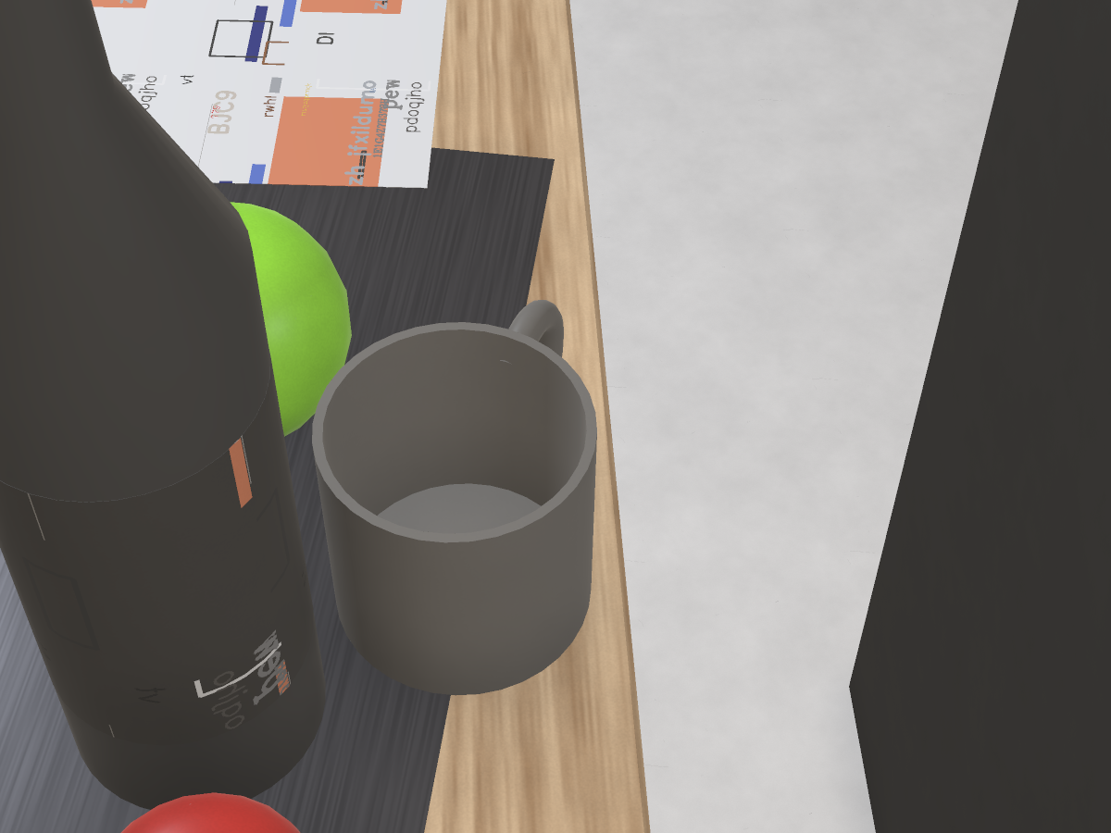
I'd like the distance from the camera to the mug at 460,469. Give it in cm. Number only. 60.0
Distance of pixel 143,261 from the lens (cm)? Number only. 38.4
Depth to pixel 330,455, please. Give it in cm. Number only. 54.1
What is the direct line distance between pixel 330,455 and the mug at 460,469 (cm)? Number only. 6.9
